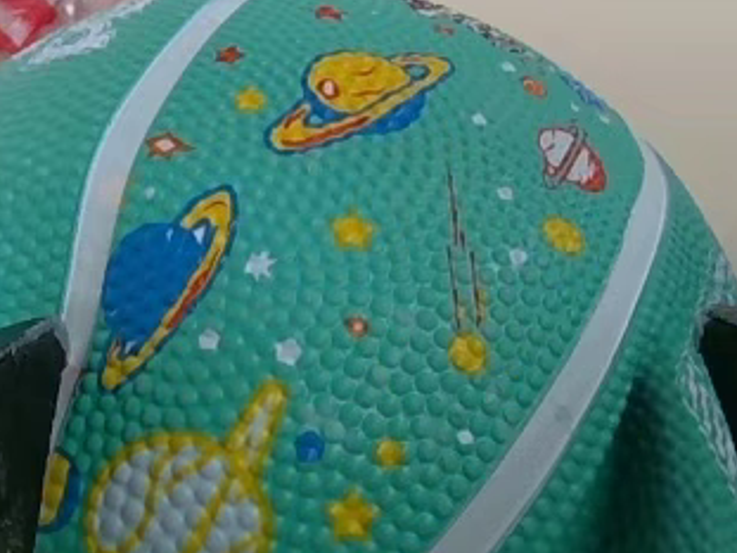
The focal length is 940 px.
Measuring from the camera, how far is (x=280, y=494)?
3.56 inches

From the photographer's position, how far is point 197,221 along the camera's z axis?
0.329ft

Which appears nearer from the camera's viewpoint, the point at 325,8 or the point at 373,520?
the point at 373,520

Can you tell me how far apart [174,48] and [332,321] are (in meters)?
0.048

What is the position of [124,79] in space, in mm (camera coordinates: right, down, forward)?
(-31, -25, 116)

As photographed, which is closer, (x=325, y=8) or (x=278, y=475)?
(x=278, y=475)

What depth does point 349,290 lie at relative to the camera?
97 mm

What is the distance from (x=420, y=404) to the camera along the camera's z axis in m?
0.094

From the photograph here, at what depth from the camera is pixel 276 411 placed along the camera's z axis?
9.2 cm

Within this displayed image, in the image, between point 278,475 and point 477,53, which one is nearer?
point 278,475

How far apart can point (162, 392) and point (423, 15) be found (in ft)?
0.227

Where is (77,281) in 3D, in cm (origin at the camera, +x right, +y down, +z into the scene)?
(-3.2, 0.1, 10.0)

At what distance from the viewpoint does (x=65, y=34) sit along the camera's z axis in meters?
0.133

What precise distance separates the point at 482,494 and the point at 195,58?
6.5cm

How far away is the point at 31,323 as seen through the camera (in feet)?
0.302

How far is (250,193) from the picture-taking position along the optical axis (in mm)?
102

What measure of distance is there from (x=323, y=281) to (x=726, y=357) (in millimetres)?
41

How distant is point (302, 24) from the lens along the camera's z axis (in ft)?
0.412

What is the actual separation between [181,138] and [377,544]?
0.166 feet

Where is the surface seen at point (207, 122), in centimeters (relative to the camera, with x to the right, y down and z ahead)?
(-1.9, -1.8, 10.9)
